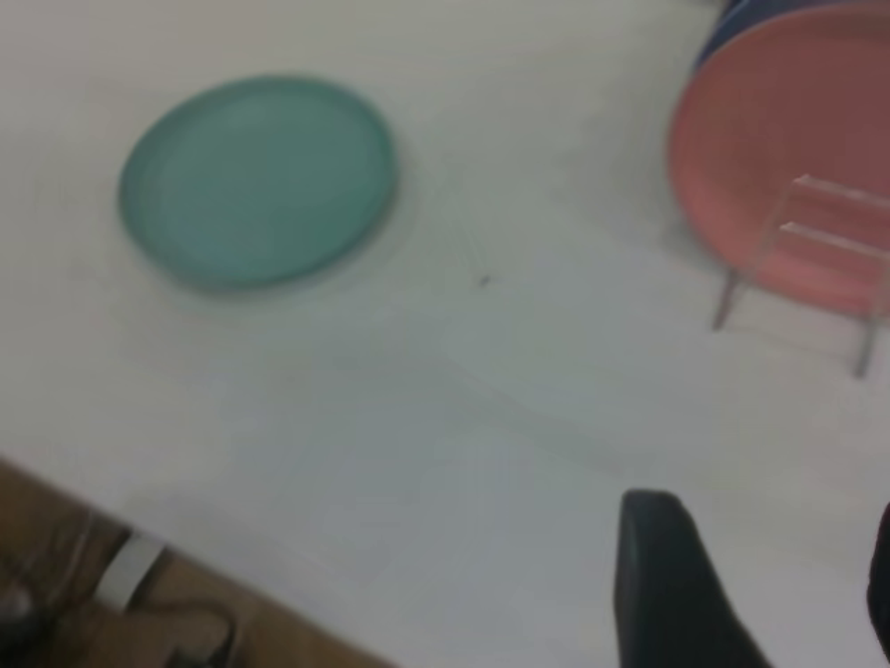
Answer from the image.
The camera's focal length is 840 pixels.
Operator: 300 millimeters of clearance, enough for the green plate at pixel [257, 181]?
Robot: Yes
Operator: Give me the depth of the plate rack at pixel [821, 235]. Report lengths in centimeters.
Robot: Approx. 51.8 centimeters
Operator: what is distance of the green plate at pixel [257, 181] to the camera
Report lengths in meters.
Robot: Approx. 0.639 meters
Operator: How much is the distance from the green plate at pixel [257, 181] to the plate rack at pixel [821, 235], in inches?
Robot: Approx. 15.4 inches
